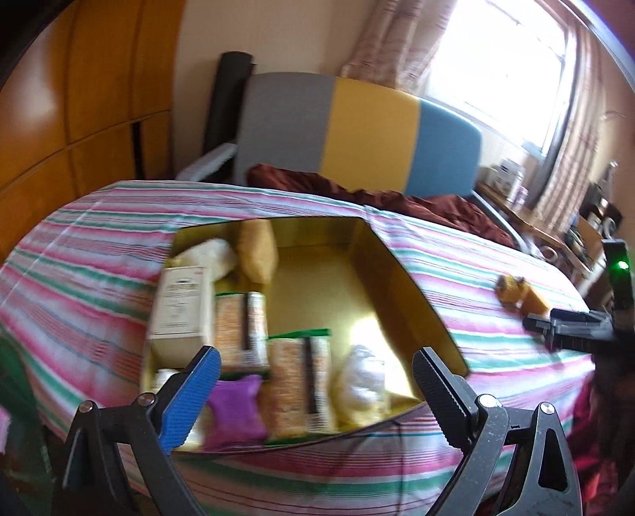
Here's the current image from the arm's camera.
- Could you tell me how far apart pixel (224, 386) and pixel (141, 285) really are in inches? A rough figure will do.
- 8 inches
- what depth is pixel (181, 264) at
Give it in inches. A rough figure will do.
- 10 inches
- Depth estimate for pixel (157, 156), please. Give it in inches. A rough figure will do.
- 38 inches
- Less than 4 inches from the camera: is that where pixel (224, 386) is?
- no
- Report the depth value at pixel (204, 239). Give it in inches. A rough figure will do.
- 12 inches
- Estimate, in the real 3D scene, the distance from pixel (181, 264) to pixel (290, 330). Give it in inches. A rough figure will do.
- 6 inches
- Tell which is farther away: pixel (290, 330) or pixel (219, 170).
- pixel (219, 170)
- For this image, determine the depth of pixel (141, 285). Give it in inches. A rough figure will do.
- 11 inches
